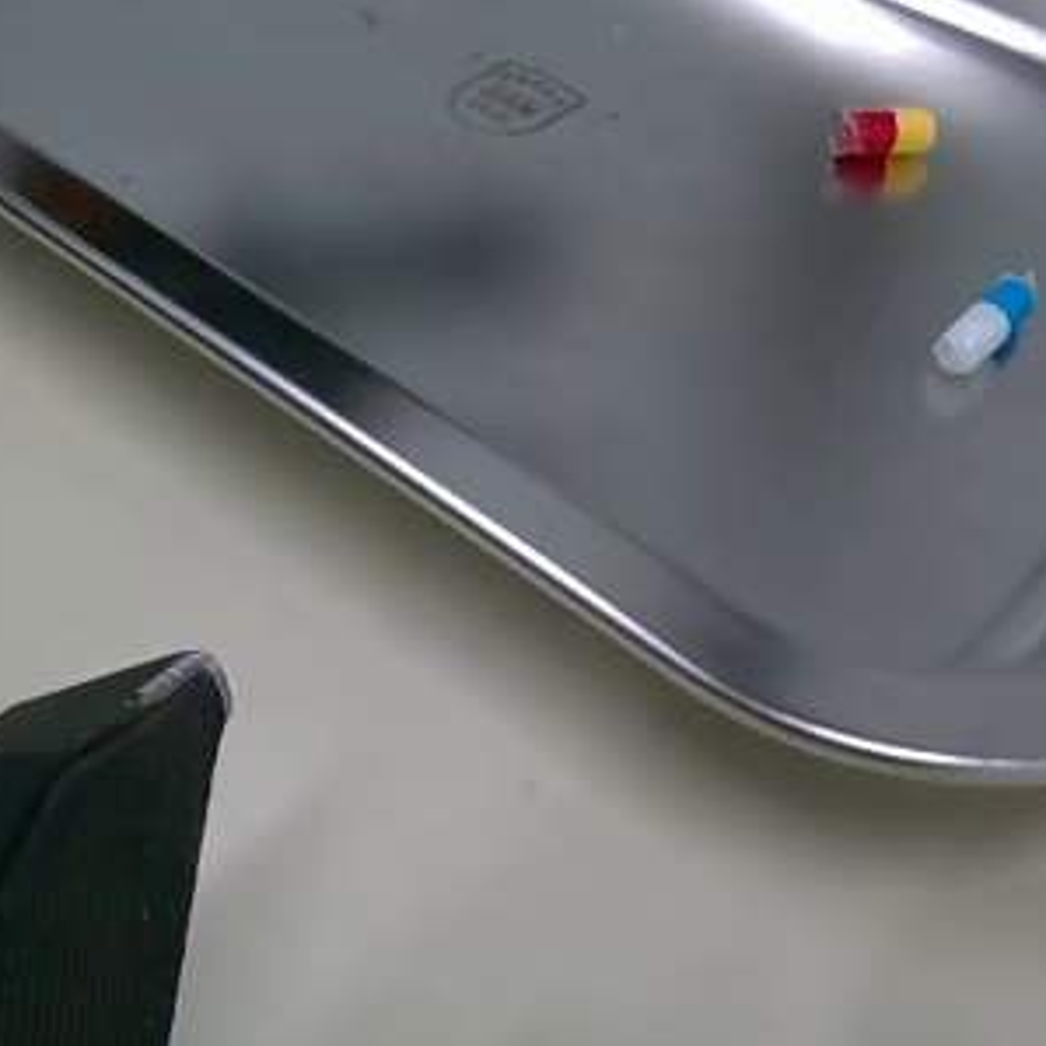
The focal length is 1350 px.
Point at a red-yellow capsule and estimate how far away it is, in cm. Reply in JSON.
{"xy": [907, 131], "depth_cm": 24.1}
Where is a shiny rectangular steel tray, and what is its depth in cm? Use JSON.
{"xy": [439, 131], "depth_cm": 24.4}
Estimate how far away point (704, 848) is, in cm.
15.5
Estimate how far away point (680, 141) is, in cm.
25.0
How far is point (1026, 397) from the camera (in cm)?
21.3
